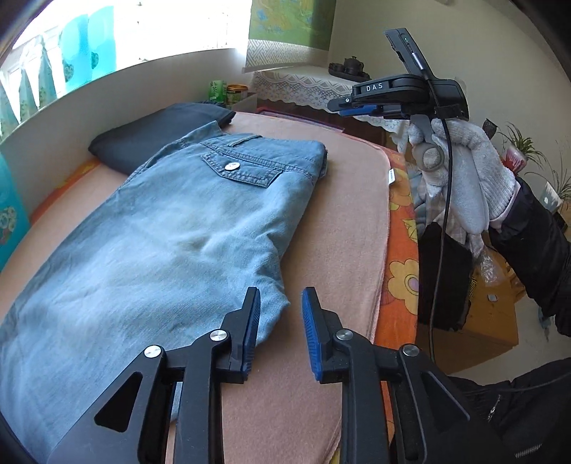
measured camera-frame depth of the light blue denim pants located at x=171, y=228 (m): 0.21
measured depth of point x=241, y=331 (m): 0.08
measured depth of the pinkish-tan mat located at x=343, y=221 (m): 0.25
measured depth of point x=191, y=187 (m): 0.25
